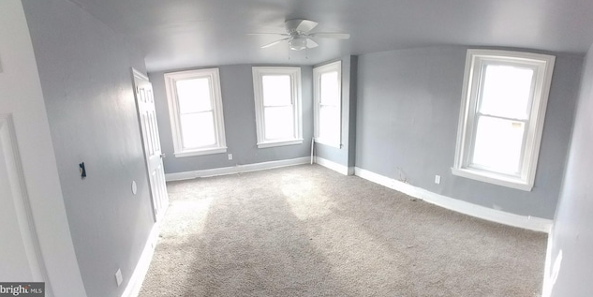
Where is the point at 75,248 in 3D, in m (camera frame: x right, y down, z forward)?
(-1.16, 0.52, 1.32)

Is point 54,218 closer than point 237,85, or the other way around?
point 54,218

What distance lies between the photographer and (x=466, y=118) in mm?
3180

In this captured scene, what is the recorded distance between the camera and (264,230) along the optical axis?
305 cm

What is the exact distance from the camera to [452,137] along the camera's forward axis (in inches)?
131

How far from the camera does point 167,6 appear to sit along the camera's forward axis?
1.63 metres

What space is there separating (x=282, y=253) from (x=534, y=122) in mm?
3083

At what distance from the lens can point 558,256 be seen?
1830 millimetres

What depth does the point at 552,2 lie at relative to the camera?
1.38 meters

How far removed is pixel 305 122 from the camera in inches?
223

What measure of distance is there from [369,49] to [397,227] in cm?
258

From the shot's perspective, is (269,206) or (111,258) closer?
(111,258)

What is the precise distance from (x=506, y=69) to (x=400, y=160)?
1.74m

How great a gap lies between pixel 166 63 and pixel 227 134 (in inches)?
67.7

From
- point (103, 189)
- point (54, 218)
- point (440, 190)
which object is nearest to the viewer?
point (54, 218)

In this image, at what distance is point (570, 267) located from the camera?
1.38 m

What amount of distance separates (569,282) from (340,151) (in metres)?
3.81

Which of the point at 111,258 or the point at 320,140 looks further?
the point at 320,140

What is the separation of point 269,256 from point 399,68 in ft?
10.6

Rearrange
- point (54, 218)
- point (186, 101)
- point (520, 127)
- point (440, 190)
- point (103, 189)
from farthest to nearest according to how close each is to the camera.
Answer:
1. point (186, 101)
2. point (440, 190)
3. point (520, 127)
4. point (103, 189)
5. point (54, 218)

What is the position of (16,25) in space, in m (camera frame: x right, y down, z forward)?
(-1.01, -0.44, 0.91)

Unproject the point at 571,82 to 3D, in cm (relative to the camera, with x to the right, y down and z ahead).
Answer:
(273, -65, 250)

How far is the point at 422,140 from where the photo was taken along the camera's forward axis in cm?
366
